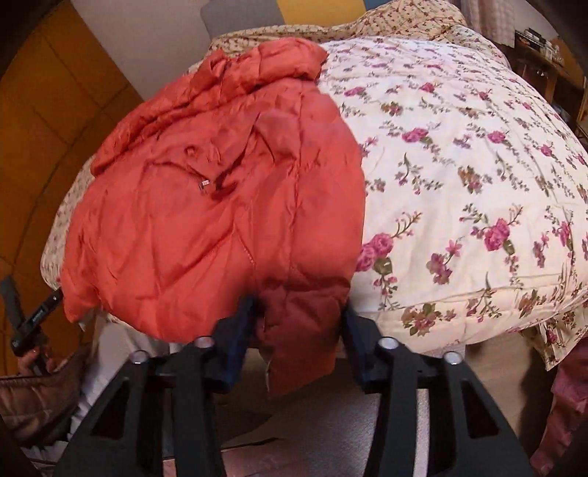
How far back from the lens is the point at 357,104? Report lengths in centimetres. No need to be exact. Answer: I'd estimate 20 centimetres.
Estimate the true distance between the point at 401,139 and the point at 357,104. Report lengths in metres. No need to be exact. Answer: 0.08 metres or so.
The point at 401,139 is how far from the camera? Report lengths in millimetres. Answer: 161 millimetres or so.
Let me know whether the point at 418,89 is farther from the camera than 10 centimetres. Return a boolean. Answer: True
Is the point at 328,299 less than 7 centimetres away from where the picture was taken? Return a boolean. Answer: False
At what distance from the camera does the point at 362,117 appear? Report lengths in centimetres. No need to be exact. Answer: Maybe 19 centimetres.
